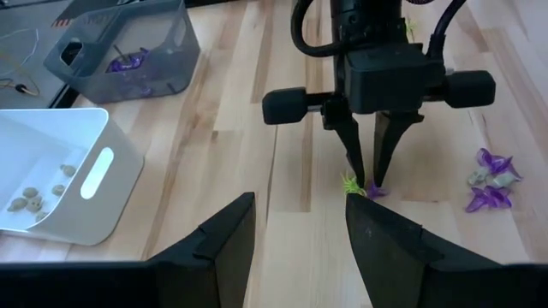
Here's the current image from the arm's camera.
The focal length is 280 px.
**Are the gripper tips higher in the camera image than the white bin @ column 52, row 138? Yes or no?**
No.

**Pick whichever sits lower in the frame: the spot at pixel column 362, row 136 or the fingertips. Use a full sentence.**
In the frame, the fingertips appear lower than the spot at pixel column 362, row 136.

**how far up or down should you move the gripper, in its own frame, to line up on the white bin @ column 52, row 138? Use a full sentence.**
In the end effector's frame, the vertical correction needed to align with the white bin @ column 52, row 138 is 4.8 cm down.

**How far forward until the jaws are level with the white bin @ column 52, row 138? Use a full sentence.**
Depth-wise, along the approach, the white bin @ column 52, row 138 lies in front of the fingers by 26.1 cm.

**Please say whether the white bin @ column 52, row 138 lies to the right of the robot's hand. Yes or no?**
No

